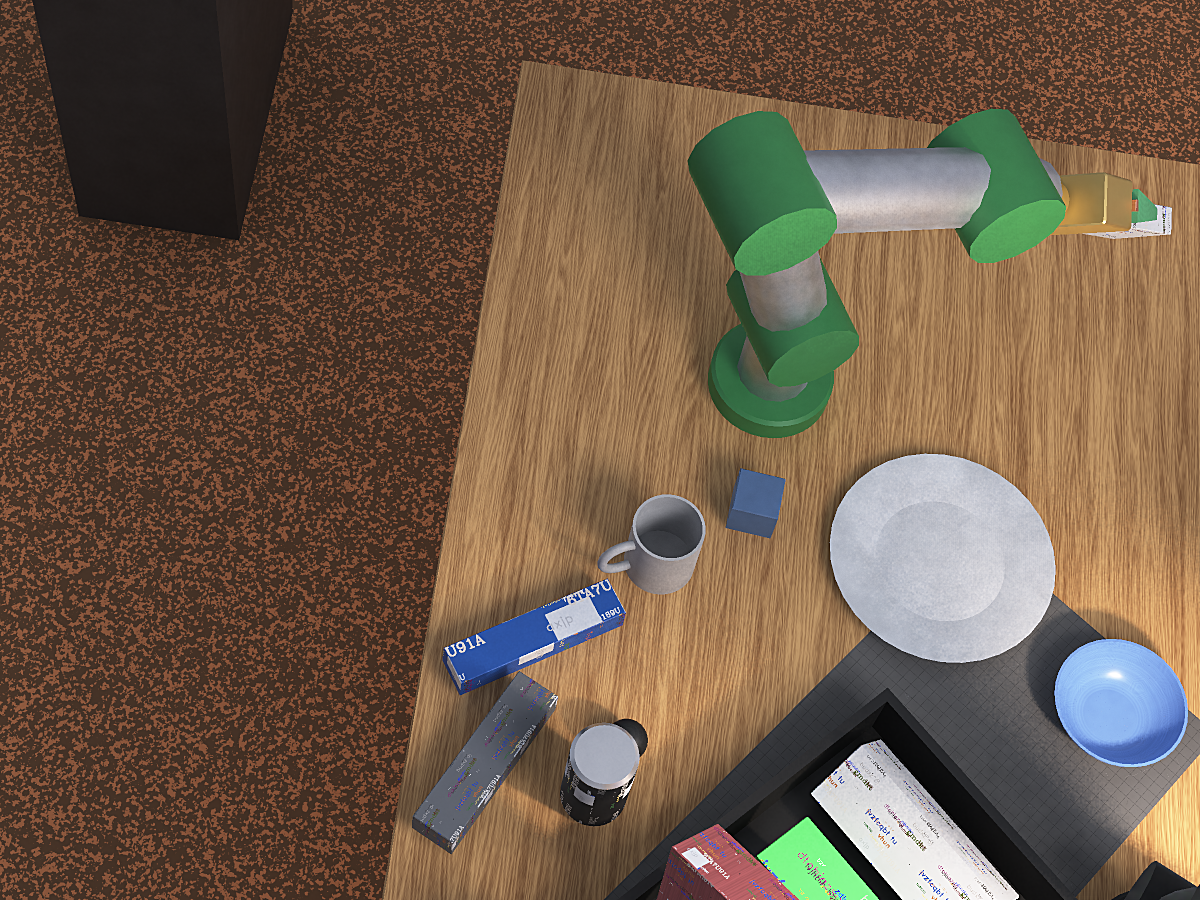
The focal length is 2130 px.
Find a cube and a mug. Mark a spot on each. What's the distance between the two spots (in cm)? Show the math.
Cube: pixel (755, 503), depth ≈ 221.7 cm
Mug: pixel (660, 545), depth ≈ 223.4 cm
Gap in the image plane ≈ 10.8 cm
Depth gap = 223.4 - 221.7 = 1.7 cm
Distance = √(gap in the image plane² + depth gap²) = √(10.8² + 1.7²) = 10.9 cm
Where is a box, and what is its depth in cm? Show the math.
Pixel: (533, 636)
Edge pixels: (449, 672), (618, 600)
Apparent size = √((618 - 449)² + (672 - 600)²) = 184 px
True size ≈ 18.8 cm
Distance = focal length · true size / apparent size = 2130 · 18.8 / 184 = 217.6 cm
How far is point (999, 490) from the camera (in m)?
2.292
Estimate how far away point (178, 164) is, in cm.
305.8
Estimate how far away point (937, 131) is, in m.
2.523
